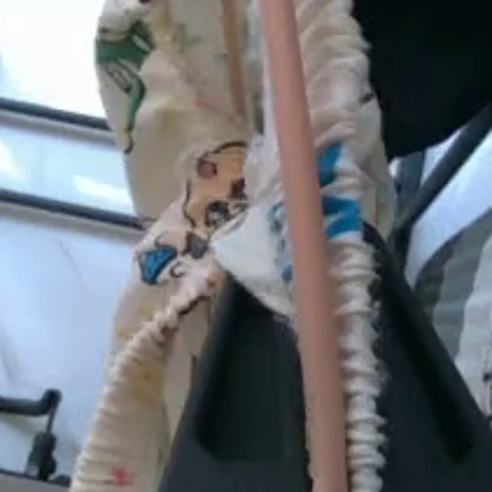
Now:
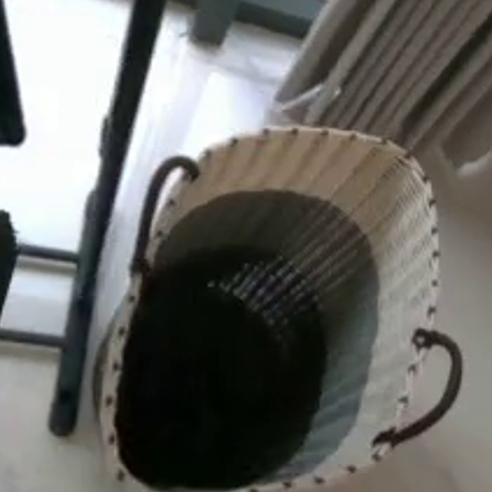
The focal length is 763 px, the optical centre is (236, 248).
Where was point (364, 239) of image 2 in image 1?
out of view
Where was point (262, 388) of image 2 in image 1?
out of view
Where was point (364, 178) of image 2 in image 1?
out of view
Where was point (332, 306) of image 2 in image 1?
out of view
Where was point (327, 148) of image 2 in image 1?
out of view
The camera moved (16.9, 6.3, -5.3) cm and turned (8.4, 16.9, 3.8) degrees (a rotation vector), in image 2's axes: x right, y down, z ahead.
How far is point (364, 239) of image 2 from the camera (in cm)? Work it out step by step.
In image 1: out of view, so can't triangulate
Depth by eye ≈ 119.7 cm
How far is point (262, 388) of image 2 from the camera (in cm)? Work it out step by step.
In image 1: out of view, so can't triangulate
Depth by eye ≈ 138.5 cm
